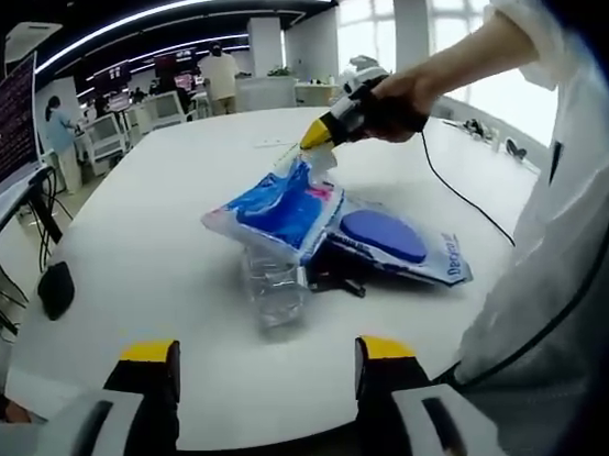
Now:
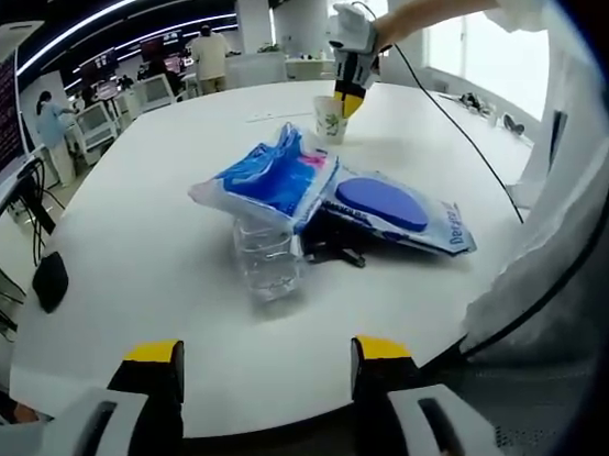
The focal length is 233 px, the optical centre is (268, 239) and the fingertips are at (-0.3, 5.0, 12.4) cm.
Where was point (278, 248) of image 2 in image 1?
[284, 277]
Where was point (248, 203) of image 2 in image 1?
[259, 235]
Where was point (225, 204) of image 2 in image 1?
[237, 234]
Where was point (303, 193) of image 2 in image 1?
[310, 226]
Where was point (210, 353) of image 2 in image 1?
[213, 372]
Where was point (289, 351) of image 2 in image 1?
[291, 373]
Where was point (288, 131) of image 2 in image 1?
[298, 164]
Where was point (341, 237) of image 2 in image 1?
[343, 268]
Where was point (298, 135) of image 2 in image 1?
[307, 168]
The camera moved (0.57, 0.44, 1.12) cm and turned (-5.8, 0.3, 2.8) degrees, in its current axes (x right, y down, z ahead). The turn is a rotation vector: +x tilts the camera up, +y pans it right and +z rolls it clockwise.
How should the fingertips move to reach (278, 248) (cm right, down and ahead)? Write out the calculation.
Same point in image 1: (284, 277)
Lens distortion: small
Corrected for the turn = (284, 277) rotated by (5.8, -0.3, -2.8) degrees = (284, 252)
Shift in x = 284 − 278 = 6 px, too small to triangulate
Depth by eye ≈ 17.3 cm
Right of the camera = (x − centre x) × depth ÷ focal length = (278 − 268) × 17.3 ÷ 233 = 0.7 cm
Down from the camera = (y − centre y) × depth ÷ focal length = (248 − 239) × 17.3 ÷ 233 = 0.7 cm
From the fingertips = (right, down, depth) − fingertips = (0.7, 0.7, 17.3) − (-0.3, 5.0, 12.4) = (1.0, -4.3, 4.9) cm
Between the fingers? no
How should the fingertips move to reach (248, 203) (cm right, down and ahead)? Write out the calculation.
Same point in image 1: (259, 235)
Lens distortion: small
Corrected for the turn = (259, 235) rotated by (5.8, -0.3, -2.8) degrees = (257, 212)
Shift in x = 257 − 248 = 9 px, too small to triangulate
Depth by eye ≈ 15.6 cm
Right of the camera = (x − centre x) × depth ÷ focal length = (248 − 268) × 15.6 ÷ 233 = -1.3 cm
Down from the camera = (y − centre y) × depth ÷ focal length = (203 − 239) × 15.6 ÷ 233 = -2.4 cm
From the fingertips = (right, down, depth) − fingertips = (-1.3, -2.4, 15.6) − (-0.3, 5.0, 12.4) = (-1.0, -7.4, 3.2) cm
Between the fingers? no
